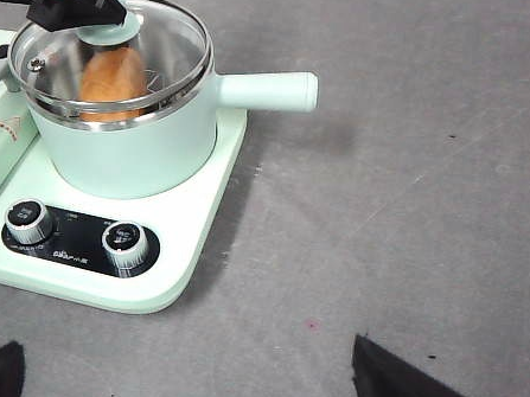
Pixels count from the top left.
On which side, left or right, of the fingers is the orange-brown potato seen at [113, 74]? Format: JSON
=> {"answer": "left"}
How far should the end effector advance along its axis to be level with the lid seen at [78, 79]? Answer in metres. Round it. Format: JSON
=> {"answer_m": 0.34}
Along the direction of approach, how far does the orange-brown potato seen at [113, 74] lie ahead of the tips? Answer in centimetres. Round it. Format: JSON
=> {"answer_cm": 33}
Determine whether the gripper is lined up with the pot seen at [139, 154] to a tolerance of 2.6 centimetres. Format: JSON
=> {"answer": false}
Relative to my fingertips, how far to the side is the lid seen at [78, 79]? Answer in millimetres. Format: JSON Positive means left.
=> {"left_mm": 88}
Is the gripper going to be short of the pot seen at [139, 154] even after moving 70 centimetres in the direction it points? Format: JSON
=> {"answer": false}
